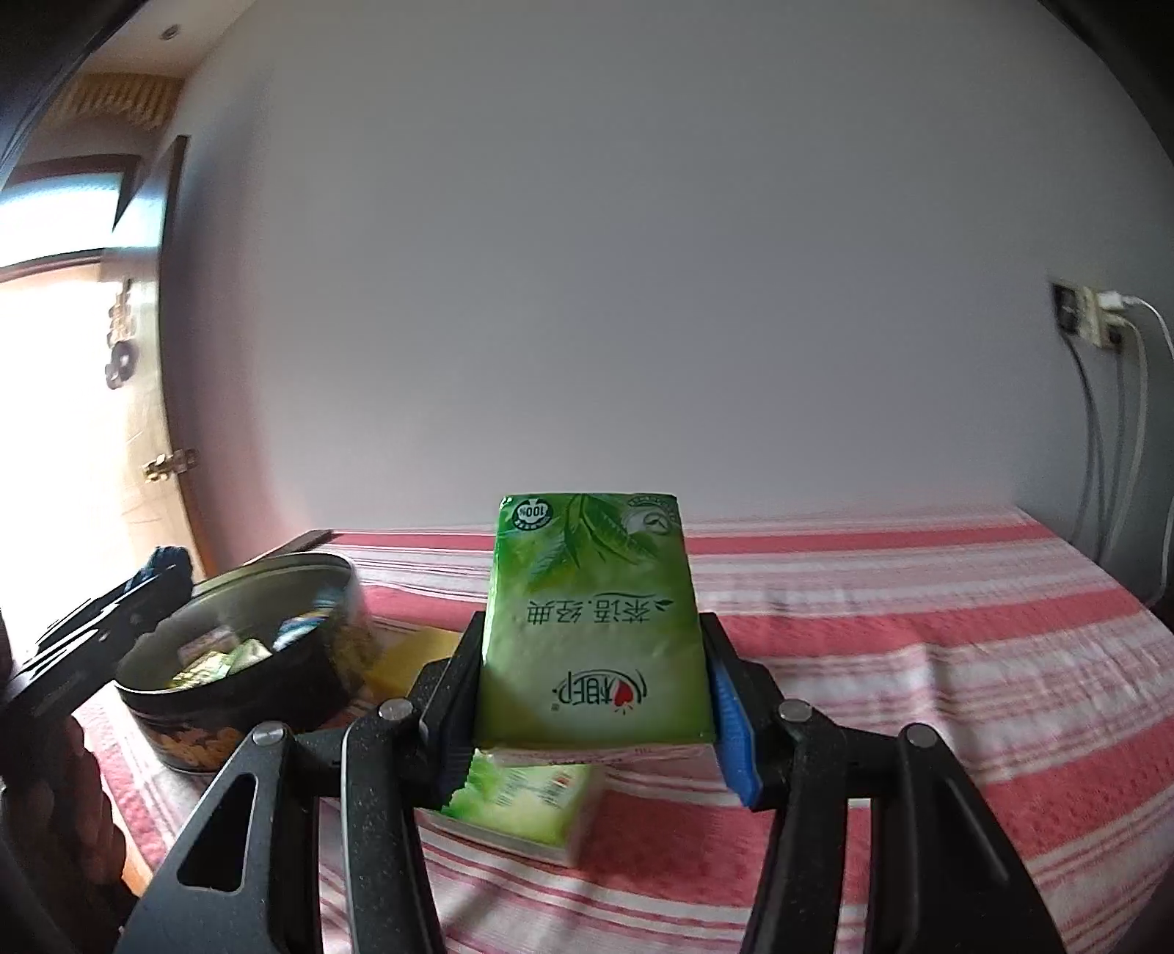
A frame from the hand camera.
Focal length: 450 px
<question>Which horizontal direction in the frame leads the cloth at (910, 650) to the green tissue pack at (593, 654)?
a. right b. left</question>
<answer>b</answer>
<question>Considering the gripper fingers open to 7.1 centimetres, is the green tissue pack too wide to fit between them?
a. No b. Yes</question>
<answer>a</answer>
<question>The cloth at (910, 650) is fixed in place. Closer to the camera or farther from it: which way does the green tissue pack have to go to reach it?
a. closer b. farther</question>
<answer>b</answer>
